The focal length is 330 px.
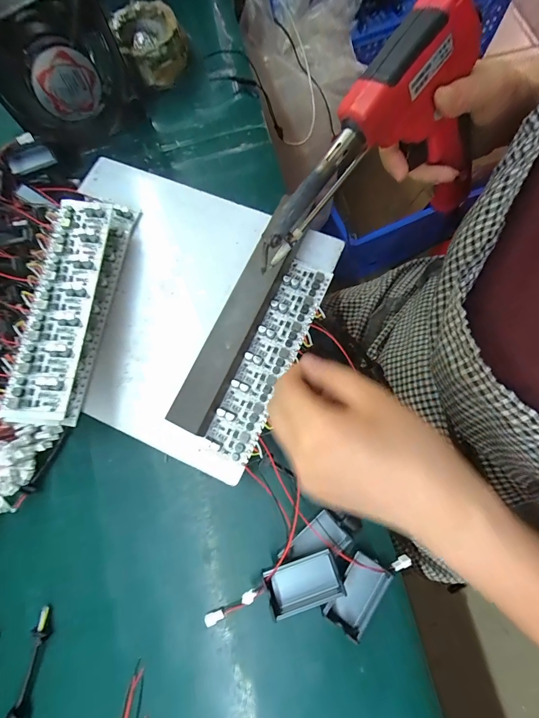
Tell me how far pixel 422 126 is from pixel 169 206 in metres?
0.215

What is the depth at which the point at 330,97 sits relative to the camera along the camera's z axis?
67.1 centimetres

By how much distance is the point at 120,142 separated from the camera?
0.378 metres

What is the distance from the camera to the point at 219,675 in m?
0.241

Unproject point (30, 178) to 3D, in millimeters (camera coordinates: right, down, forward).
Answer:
(-239, -180, 332)

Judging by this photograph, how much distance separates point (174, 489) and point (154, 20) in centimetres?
50.7

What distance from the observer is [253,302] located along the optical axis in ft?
0.842

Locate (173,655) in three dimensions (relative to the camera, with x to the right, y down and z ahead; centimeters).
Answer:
(-7.1, 21.8, 24.5)

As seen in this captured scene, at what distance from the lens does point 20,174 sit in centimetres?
32.2

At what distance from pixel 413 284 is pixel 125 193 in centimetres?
34.4

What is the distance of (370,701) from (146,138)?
1.781ft

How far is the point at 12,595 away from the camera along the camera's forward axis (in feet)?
0.863

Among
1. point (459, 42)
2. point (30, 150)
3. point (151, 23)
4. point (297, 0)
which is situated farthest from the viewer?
point (297, 0)

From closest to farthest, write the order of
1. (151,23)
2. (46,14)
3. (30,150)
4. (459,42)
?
(459,42)
(46,14)
(30,150)
(151,23)

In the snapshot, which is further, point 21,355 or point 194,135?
point 194,135

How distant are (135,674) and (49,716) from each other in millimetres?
69

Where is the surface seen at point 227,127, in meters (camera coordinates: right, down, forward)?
(-0.047, -0.259, 0.371)

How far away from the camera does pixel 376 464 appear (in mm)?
164

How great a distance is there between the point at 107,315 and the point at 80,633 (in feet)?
0.805

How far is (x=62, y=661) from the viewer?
0.811ft

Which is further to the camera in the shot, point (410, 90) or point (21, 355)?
point (21, 355)

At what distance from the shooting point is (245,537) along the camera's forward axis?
264 mm

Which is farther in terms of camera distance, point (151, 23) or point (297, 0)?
point (297, 0)
